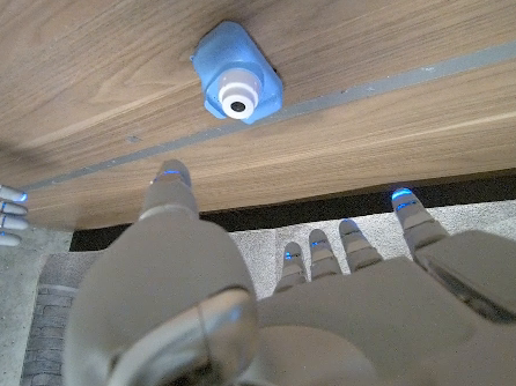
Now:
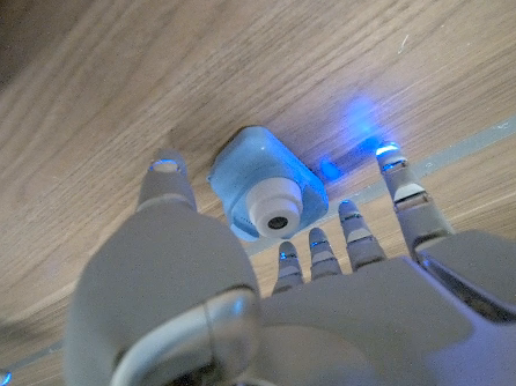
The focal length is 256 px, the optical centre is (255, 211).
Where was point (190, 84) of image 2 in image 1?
out of view
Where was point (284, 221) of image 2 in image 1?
[242, 106]
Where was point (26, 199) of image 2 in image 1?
[40, 40]
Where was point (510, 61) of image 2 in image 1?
[438, 15]
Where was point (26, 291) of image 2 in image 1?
[35, 123]
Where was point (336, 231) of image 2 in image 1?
[293, 129]
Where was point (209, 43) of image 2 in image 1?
out of view
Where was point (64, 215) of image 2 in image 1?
[72, 62]
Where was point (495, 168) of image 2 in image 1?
[422, 104]
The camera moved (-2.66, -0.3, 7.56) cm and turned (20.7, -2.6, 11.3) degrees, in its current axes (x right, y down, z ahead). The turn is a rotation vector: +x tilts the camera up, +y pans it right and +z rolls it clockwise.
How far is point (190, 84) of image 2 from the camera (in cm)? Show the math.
In image 1: out of view, so can't triangulate
Depth by eye ~ 14.0 cm
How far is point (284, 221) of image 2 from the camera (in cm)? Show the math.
In image 1: (242, 106)
Lens distortion: small, but non-square pixels can throw off triangulation
Depth by eye ~ 15.5 cm
